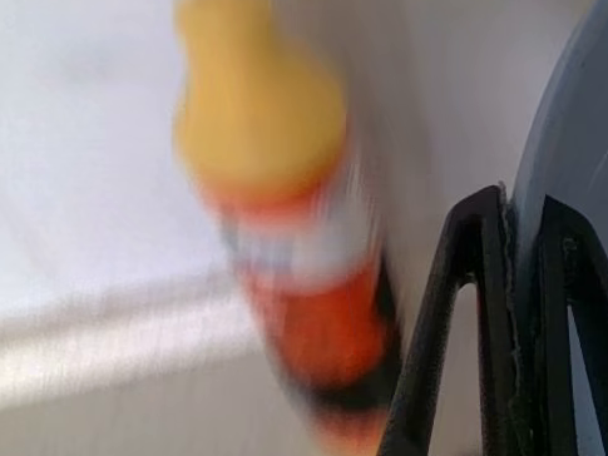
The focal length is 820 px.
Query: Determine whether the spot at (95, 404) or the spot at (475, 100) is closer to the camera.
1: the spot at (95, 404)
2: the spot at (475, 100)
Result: 2: the spot at (475, 100)
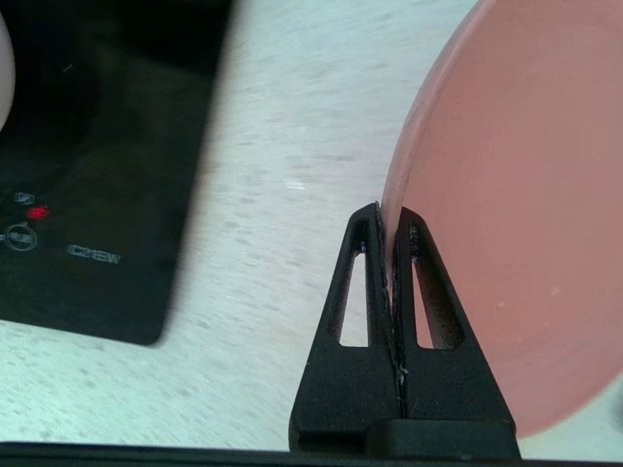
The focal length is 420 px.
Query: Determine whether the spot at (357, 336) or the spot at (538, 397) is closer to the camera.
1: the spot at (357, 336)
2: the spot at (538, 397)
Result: 2: the spot at (538, 397)
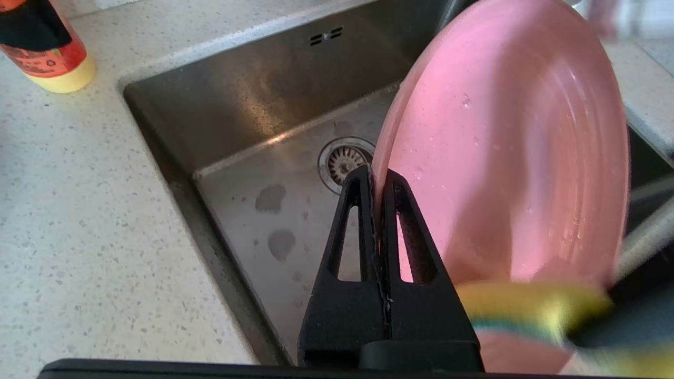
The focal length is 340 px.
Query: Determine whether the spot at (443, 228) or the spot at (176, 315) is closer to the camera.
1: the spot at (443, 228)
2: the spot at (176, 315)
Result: 1: the spot at (443, 228)
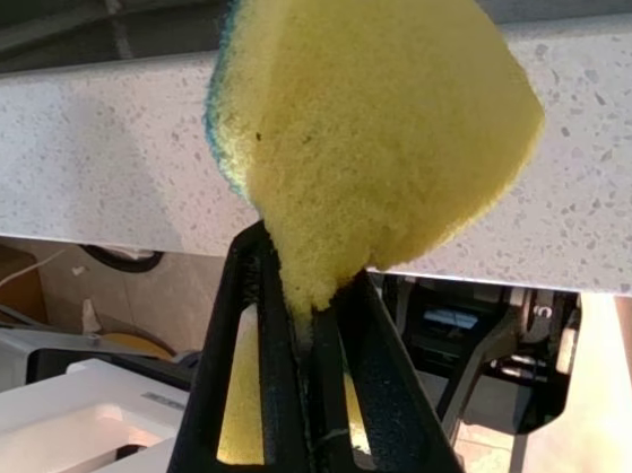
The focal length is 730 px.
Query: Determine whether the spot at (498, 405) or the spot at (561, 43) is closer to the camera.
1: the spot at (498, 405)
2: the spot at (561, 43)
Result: 2: the spot at (561, 43)
